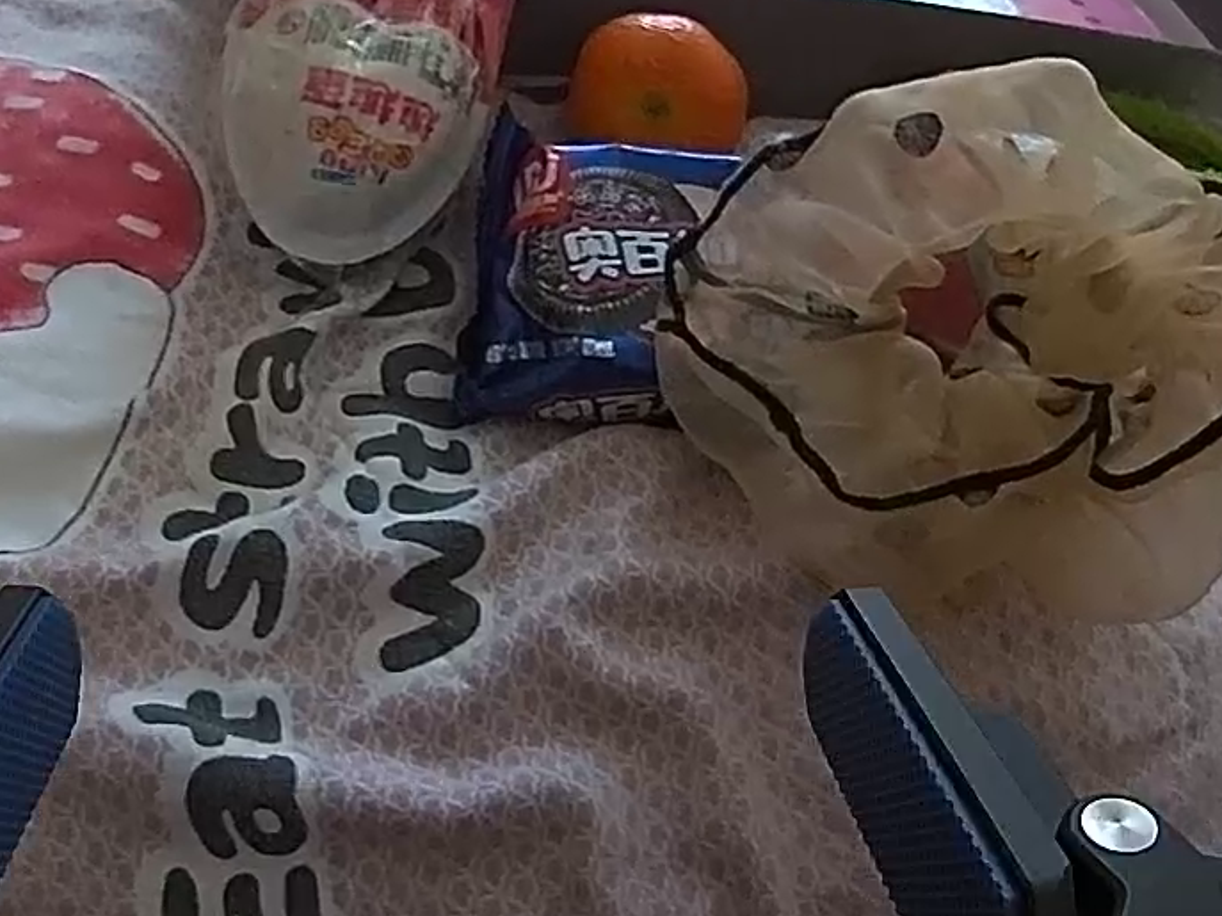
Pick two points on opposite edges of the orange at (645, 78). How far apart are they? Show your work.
True span ~ 3.9 cm
Edges: (573, 72), (748, 88)
Span in the image = sqrt((748 - 573)**2 + (88 - 72)**2) = 176 px
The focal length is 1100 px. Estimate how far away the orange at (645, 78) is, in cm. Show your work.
Depth = focal length * true span / span in the image = 1100 * 3.9 / 176 = 24.4 cm
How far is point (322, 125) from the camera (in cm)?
19.6
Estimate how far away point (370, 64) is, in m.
0.196
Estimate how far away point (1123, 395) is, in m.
0.145
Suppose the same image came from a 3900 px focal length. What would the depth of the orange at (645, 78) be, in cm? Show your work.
Depth = focal length * true span / span in the image = 3900 * 3.9 / 176 = 86.4 cm
